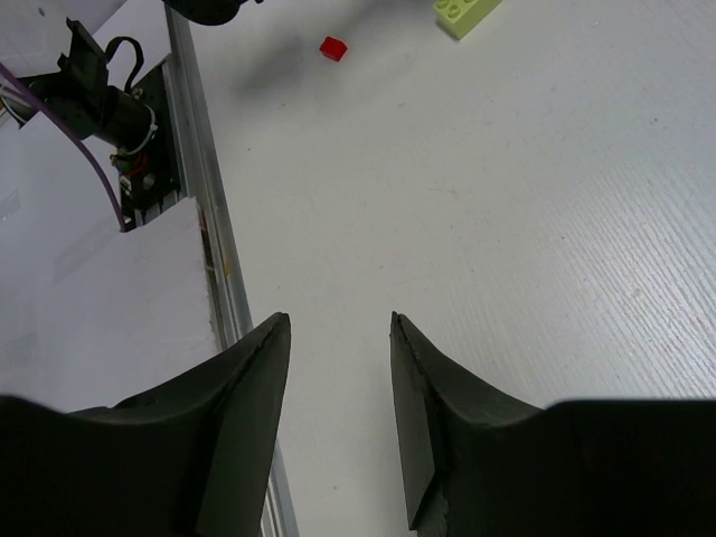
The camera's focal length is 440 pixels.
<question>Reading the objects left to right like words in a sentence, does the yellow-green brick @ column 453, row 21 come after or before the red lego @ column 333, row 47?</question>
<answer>after</answer>
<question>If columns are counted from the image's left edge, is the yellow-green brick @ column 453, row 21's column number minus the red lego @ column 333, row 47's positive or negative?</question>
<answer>positive</answer>
